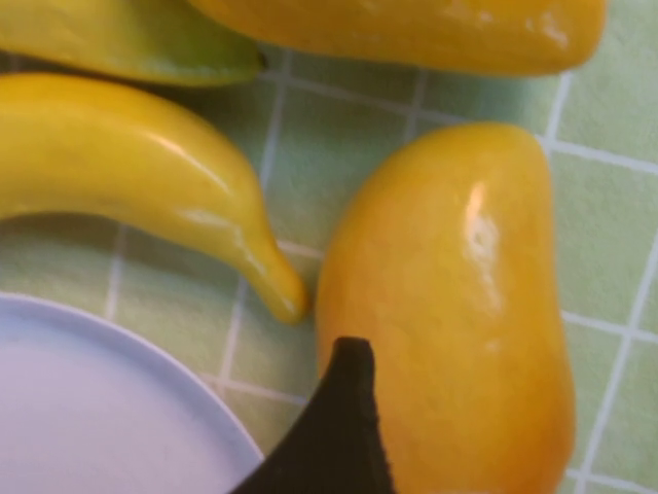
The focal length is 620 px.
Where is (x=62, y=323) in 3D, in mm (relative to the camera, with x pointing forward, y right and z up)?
(194, -81, -21)

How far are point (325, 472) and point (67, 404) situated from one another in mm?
162

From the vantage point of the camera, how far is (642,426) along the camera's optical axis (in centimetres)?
19.4

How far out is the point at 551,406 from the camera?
0.151 metres

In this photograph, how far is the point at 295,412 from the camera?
0.201 m

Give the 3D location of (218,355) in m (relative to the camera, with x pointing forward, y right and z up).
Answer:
(0.199, -0.034, -0.032)

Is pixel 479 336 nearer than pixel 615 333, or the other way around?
pixel 479 336

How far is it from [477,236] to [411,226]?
0.050 ft

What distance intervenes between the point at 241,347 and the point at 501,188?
0.318ft

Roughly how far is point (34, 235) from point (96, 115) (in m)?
0.061

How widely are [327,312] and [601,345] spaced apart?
9.0 centimetres

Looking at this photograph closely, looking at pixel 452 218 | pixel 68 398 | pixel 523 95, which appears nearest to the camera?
pixel 452 218

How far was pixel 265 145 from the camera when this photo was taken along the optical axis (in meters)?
0.186

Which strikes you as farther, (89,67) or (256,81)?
(256,81)

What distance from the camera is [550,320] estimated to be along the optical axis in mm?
153

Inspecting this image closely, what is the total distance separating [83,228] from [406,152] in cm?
10.5

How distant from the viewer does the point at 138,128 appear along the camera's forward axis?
0.513ft

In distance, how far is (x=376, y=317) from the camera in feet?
0.482

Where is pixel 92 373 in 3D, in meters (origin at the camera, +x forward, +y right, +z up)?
(0.201, -0.075, -0.038)

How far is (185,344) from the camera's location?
199 millimetres

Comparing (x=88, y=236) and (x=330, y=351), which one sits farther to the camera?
(x=88, y=236)

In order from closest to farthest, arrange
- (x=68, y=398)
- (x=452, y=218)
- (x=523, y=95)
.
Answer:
(x=452, y=218), (x=523, y=95), (x=68, y=398)

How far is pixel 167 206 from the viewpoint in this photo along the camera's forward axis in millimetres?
158
